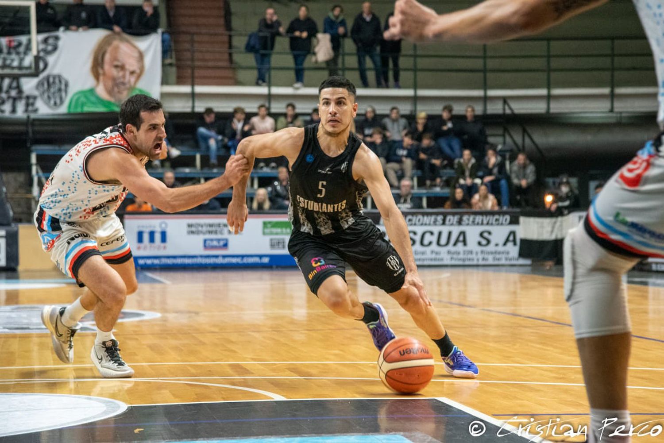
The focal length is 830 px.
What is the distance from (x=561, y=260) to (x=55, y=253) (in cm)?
1456

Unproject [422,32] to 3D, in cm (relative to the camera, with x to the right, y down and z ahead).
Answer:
(27, -57, 252)

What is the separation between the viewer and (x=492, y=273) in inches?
647

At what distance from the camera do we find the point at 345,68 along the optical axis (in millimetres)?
20906

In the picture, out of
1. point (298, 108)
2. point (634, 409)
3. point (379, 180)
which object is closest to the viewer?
point (634, 409)

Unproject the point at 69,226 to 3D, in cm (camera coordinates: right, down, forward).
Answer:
(-193, 4, 610)

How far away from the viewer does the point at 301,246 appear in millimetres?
6023

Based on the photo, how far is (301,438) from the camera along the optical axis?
3.93 m

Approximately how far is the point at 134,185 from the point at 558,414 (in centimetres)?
304

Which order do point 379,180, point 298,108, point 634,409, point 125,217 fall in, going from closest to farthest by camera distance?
1. point 634,409
2. point 379,180
3. point 125,217
4. point 298,108

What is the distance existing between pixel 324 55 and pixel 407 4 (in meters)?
19.2

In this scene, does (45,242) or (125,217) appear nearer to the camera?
(45,242)

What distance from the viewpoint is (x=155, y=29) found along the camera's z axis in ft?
66.2

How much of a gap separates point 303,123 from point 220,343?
42.0 ft

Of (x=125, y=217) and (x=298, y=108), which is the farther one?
(x=298, y=108)

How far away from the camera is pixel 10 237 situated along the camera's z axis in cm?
1722

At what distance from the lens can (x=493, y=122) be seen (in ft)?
73.9

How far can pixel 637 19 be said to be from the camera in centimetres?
2452

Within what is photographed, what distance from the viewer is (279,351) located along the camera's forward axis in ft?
23.2

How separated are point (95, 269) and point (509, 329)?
14.2ft

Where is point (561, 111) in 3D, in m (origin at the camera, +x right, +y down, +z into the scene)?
(6.25, -2.99, 22.66)

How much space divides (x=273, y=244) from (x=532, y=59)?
10897mm

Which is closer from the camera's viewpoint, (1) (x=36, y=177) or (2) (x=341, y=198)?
(2) (x=341, y=198)
